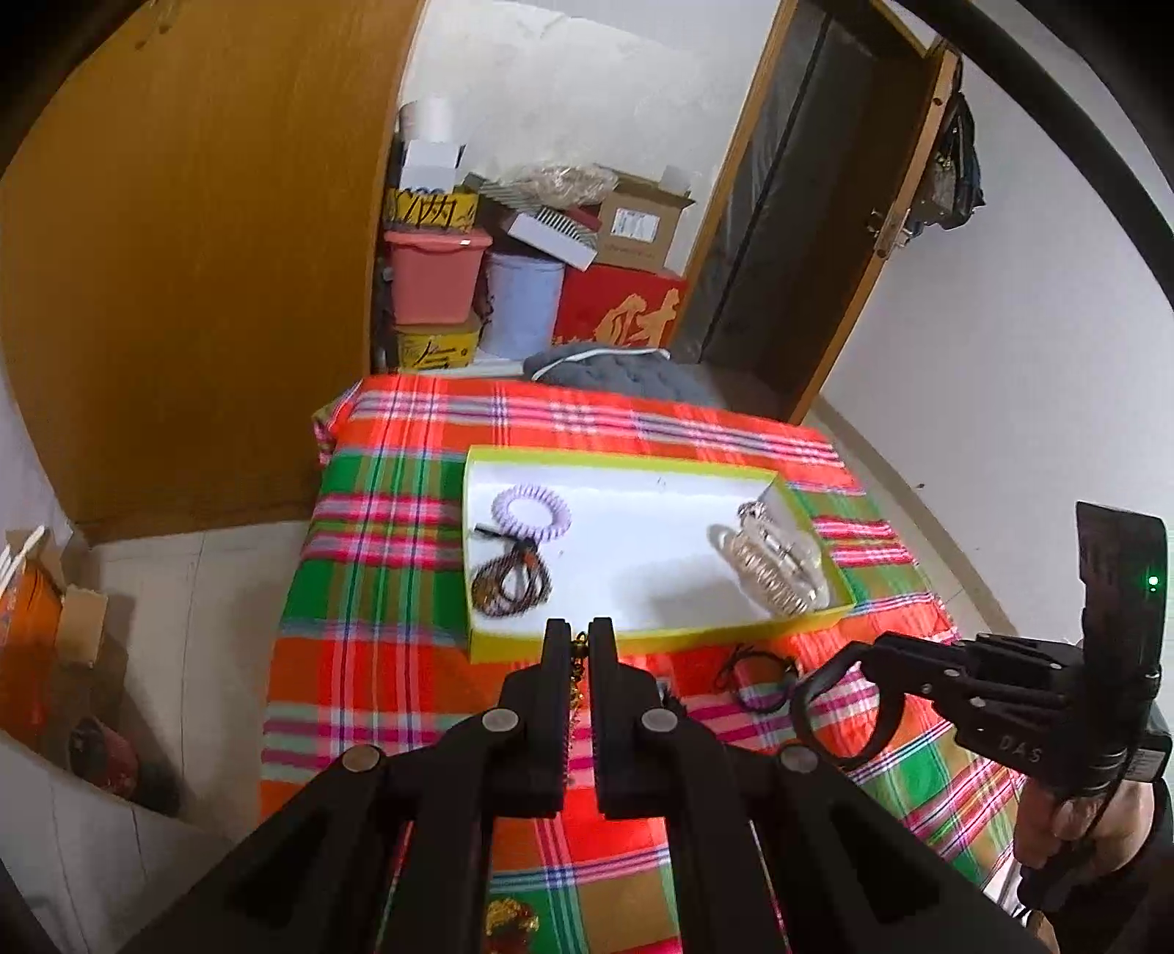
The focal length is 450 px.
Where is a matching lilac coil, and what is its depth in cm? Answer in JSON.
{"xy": [527, 492], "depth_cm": 33.4}
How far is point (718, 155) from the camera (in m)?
0.995
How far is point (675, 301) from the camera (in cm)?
122.0
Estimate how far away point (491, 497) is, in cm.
32.3
